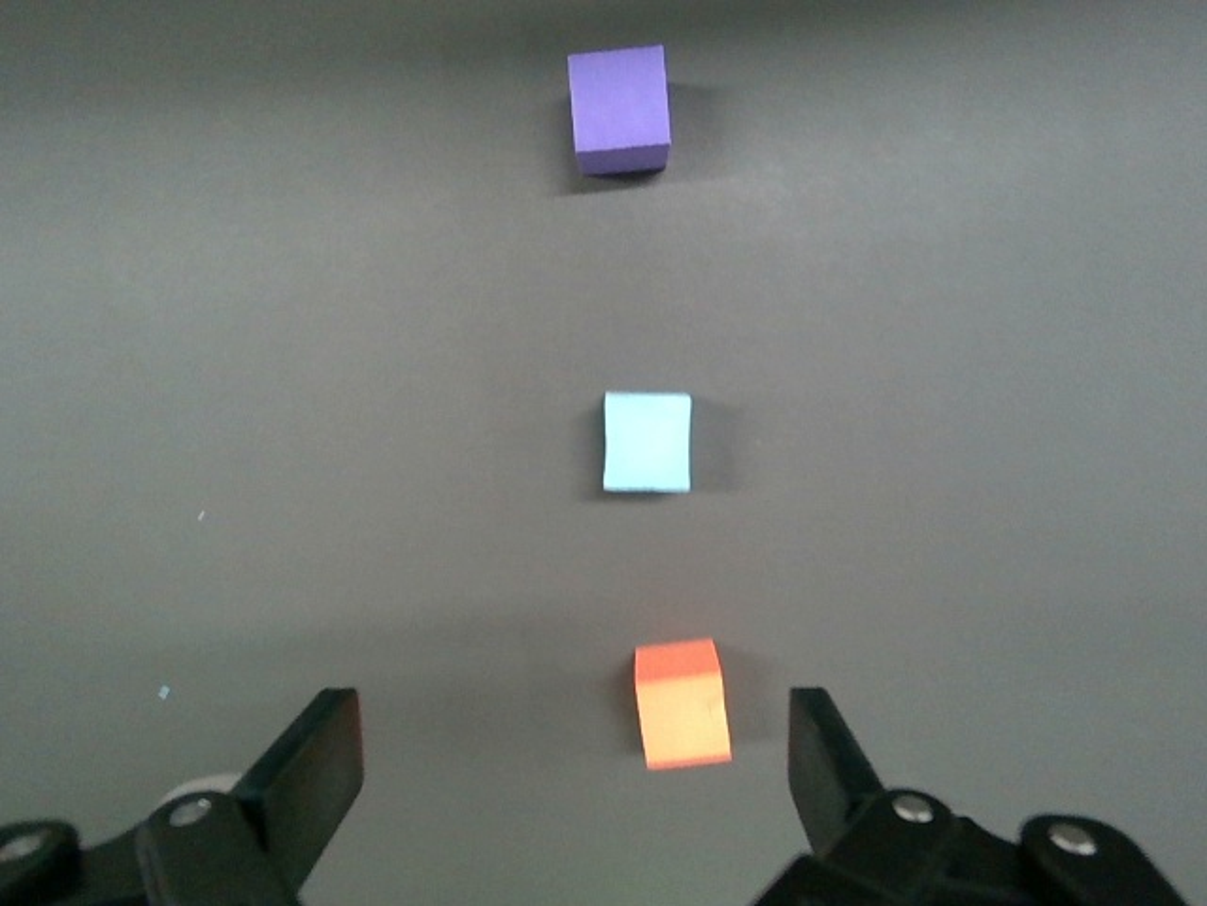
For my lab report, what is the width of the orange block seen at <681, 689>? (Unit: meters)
0.060 m
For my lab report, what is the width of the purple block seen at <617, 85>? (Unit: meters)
0.061 m
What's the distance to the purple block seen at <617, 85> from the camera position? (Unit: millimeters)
461 mm
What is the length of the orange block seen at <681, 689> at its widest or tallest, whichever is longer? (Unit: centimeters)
8.5 cm
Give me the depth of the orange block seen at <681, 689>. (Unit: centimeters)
51.3 cm
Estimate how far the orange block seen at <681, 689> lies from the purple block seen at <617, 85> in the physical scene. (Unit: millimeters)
405 mm
